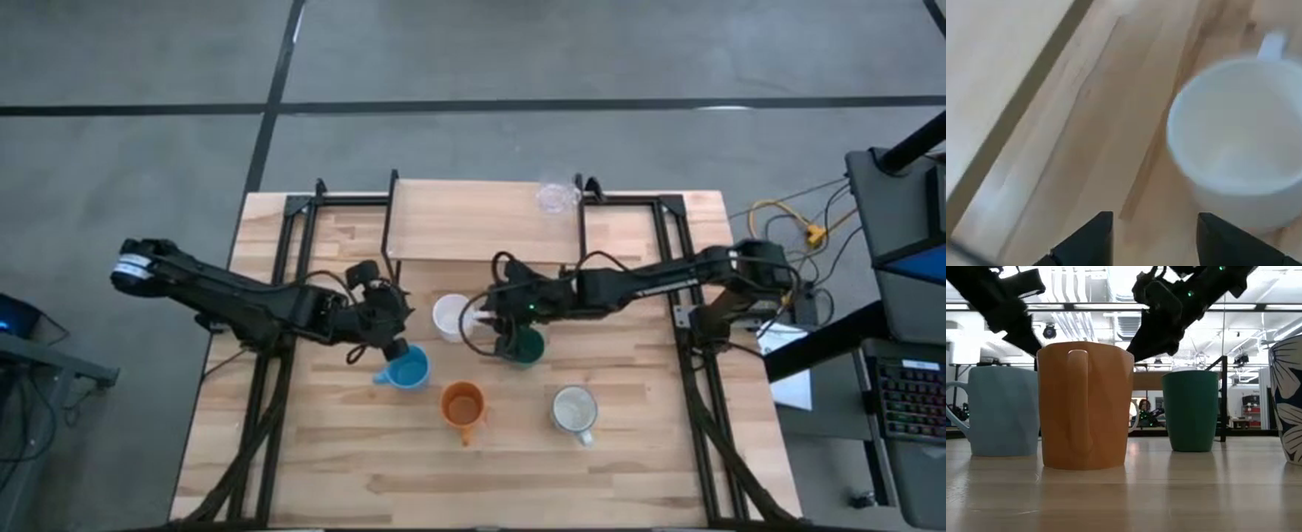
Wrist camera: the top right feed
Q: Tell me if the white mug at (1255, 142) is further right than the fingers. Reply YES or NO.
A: YES.
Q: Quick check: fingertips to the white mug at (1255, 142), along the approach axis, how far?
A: Around 5.9 in.
